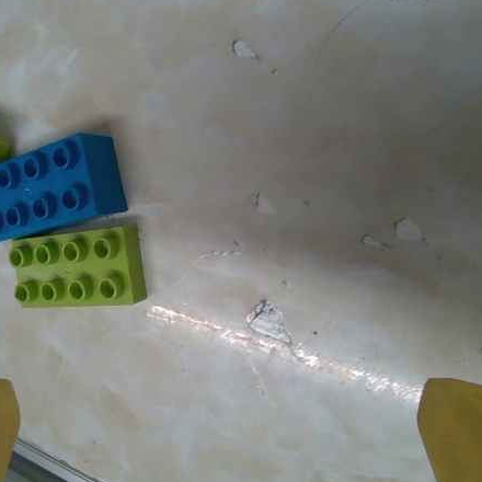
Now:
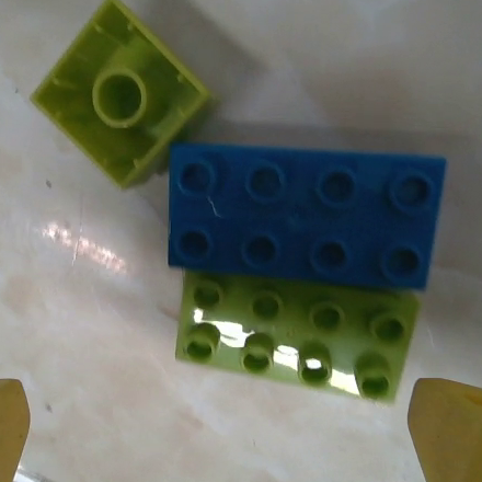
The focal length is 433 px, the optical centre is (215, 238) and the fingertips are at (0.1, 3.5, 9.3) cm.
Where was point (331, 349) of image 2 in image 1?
[86, 274]
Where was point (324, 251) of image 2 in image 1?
[39, 207]
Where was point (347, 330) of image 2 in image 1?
[87, 257]
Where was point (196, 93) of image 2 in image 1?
out of view
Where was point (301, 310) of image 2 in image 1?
[61, 252]
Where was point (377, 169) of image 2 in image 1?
[46, 151]
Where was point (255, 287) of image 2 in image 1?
[35, 245]
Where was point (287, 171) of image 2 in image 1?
[12, 168]
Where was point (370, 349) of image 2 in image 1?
[105, 267]
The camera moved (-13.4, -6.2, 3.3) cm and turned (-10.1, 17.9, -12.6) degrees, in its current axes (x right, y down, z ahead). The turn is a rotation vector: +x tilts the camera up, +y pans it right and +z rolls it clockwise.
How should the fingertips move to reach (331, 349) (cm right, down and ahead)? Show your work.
Match in image 1: (86, 274)
Lens distortion: small
Corrected for the turn = (86, 274) rotated by (10.1, -17.9, 12.6) degrees = (-80, 146)
Shift in x = -80 - 331 = -411 px
Pixels from centre = -80 - 215 = -295 px
Depth = (focal length × move right - pixels from centre × move ahead) / shift = (433 × (-13.4) - (-295) × 3.3) / (-411) = (-5802.2 - (-973.5)) / (-411) = -4828.7 / (-411) = 11.7 cm
Right of the camera = (x - centre x) × depth / focal length = (331 - 215) × 11.7 / 433 = 3.1 cm
Down from the camera = (y - centre y) × depth / focal length = (349 - 238) × 11.7 / 433 = 3.0 cm
From the fingertips = (right, down, depth) - fingertips = (3.1, 3.0, 11.7) - (0.1, 3.5, 9.3) = (3.0, -0.5, 2.4) cm
Between the fingers? no
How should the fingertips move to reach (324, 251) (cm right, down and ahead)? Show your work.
Match in image 1: (39, 207)
Lens distortion: small
Corrected for the turn = (39, 207) rotated by (10.1, -17.9, 12.6) degrees = (-136, 48)
Shift in x = -136 - 324 = -460 px
Pixels from centre = -136 - 215 = -351 px
Depth = (focal length × move right - pixels from centre × move ahead) / shift = (433 × (-13.4) - (-351) × 3.3) / (-460) = (-5802.2 - (-1158.3)) / (-460) = -4643.9 / (-460) = 10.1 cm
Right of the camera = (x - centre x) × depth / focal length = (324 - 215) × 10.1 / 433 = 2.5 cm
Down from the camera = (y - centre y) × depth / focal length = (251 - 238) × 10.1 / 433 = 0.3 cm
From the fingertips = (right, down, depth) - fingertips = (2.5, 0.3, 10.1) - (0.1, 3.5, 9.3) = (2.4, -3.2, 0.8) cm
Between the fingers? no
